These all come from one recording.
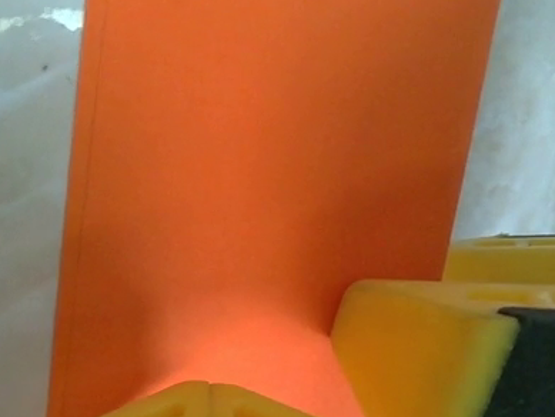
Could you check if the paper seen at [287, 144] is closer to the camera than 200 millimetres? Yes
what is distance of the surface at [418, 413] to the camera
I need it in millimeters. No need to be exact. 86 millimetres
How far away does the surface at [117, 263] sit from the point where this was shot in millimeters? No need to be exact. 87 millimetres
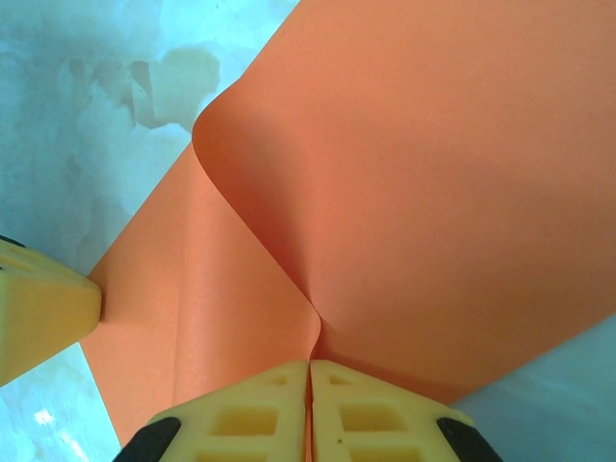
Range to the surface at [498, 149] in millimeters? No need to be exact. 74 millimetres
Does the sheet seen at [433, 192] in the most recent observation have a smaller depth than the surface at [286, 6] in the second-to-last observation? Yes
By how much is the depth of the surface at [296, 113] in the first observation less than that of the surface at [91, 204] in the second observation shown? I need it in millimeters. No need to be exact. 27 millimetres
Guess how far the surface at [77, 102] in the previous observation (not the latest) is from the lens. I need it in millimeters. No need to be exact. 75 millimetres
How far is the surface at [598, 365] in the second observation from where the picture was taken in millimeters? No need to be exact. 68 millimetres
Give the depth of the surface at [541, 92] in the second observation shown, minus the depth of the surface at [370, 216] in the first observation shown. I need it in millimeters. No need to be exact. -61 millimetres
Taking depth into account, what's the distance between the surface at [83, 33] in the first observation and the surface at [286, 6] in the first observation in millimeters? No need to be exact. 41 millimetres
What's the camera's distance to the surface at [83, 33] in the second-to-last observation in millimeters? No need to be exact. 73 millimetres
